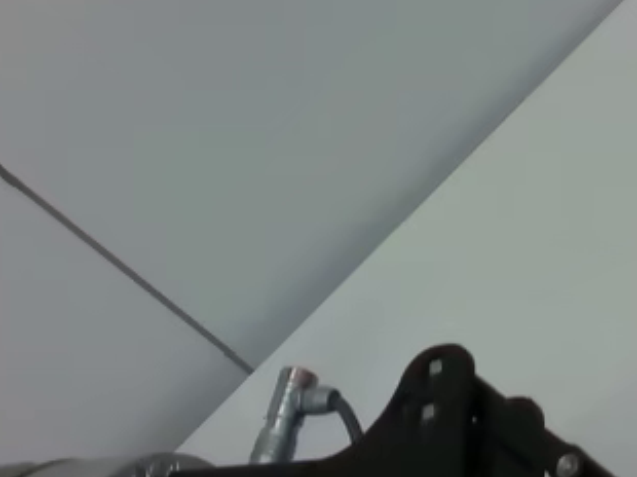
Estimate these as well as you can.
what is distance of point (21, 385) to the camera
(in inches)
Roughly 28.0 inches
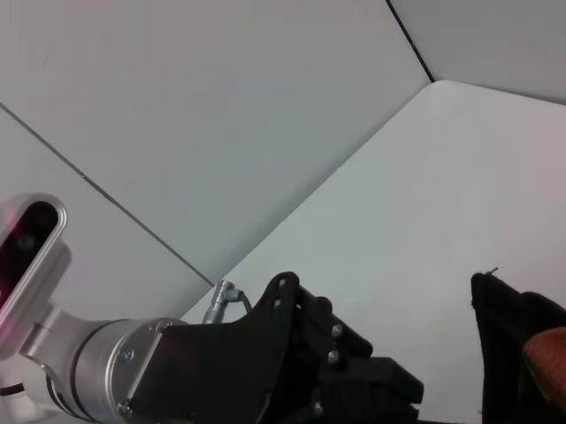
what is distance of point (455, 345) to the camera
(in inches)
Roughly 17.2 inches
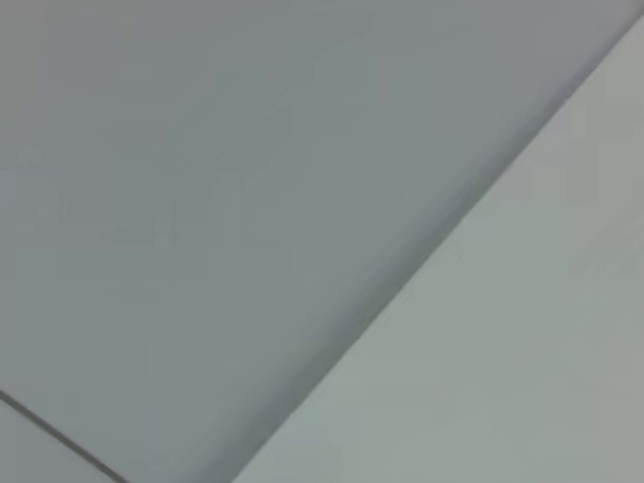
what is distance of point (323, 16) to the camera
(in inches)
Roughly 27.8 inches
